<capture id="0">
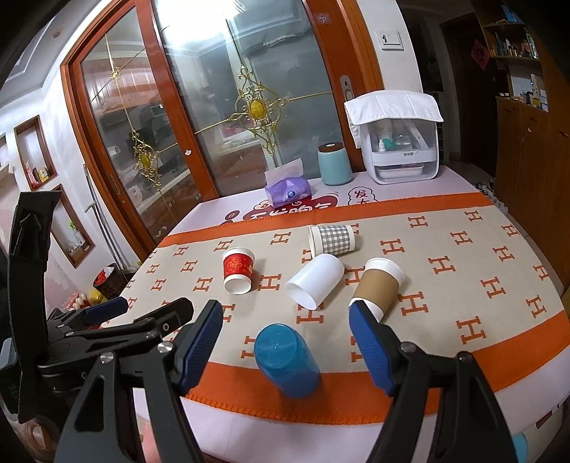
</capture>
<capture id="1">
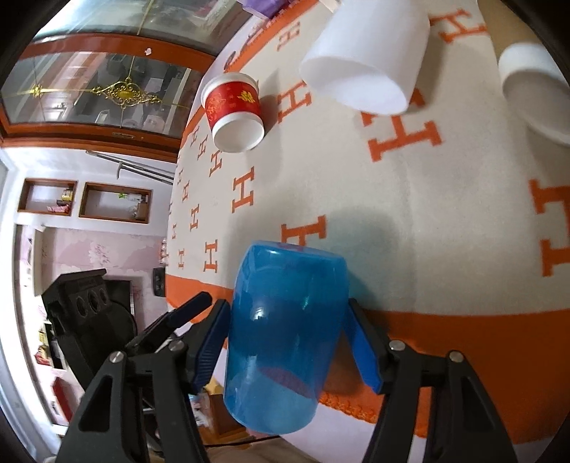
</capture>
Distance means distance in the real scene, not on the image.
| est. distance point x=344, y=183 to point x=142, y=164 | 1.569 m |
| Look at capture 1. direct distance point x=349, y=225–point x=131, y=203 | 1.861 m |
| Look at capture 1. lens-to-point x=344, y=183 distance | 0.134 m |
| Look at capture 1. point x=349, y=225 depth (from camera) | 0.130 m |
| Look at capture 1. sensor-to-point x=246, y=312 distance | 0.096 m |
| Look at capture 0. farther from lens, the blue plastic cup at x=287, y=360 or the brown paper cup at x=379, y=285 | the brown paper cup |
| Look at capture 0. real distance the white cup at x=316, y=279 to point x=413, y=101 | 0.602 m |
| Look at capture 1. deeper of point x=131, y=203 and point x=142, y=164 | point x=131, y=203 |
